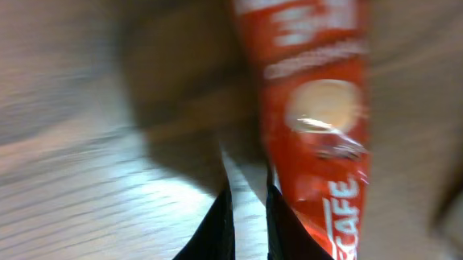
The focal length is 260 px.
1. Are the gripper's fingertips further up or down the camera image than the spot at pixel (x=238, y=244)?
up
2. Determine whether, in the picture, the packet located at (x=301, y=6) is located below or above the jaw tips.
above
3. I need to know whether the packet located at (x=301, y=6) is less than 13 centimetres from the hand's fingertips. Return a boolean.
true
